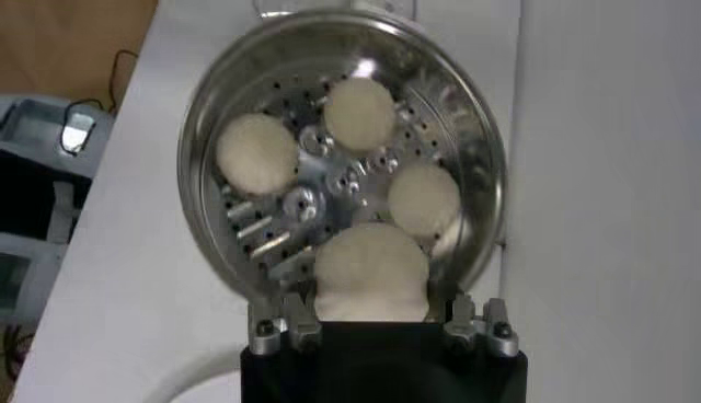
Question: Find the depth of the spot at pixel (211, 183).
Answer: From the viewpoint of this photo, the spot at pixel (211, 183) is 340 mm away.

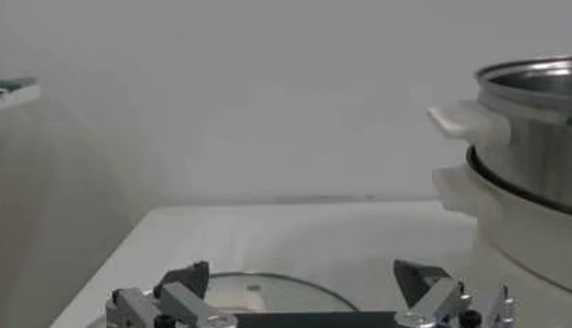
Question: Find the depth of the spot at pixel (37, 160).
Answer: From the viewpoint of this photo, the spot at pixel (37, 160) is 735 mm away.

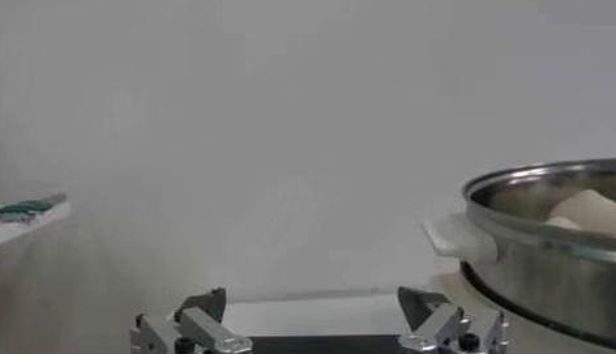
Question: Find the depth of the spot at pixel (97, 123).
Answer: From the viewpoint of this photo, the spot at pixel (97, 123) is 679 mm away.

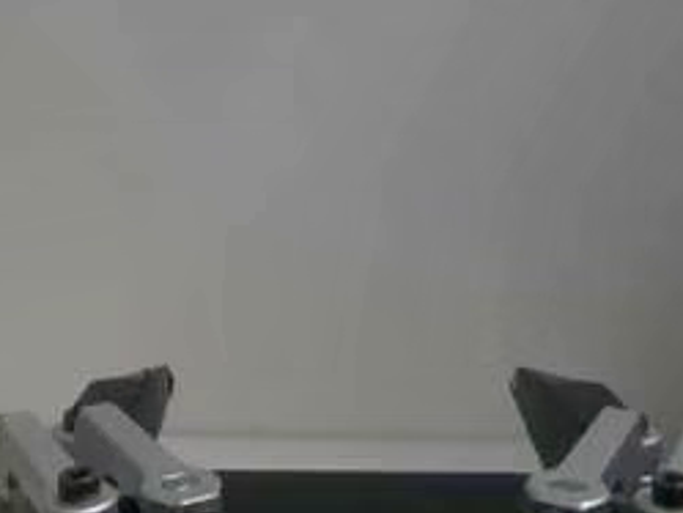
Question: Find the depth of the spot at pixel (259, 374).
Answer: From the viewpoint of this photo, the spot at pixel (259, 374) is 655 mm away.

